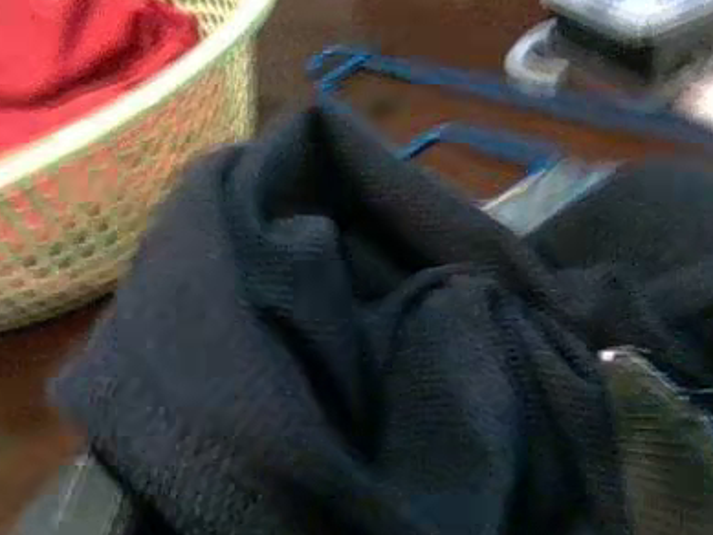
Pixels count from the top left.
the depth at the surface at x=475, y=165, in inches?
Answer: I'd estimate 10.9 in.
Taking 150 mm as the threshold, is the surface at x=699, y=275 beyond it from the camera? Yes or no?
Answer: no
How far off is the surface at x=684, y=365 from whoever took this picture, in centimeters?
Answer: Maybe 11.0 cm.
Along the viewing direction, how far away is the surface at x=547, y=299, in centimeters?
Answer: Around 12.1 cm.
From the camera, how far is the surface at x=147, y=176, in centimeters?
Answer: Approximately 24.6 cm.
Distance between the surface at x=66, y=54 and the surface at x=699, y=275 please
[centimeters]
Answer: I get 35.5 cm.
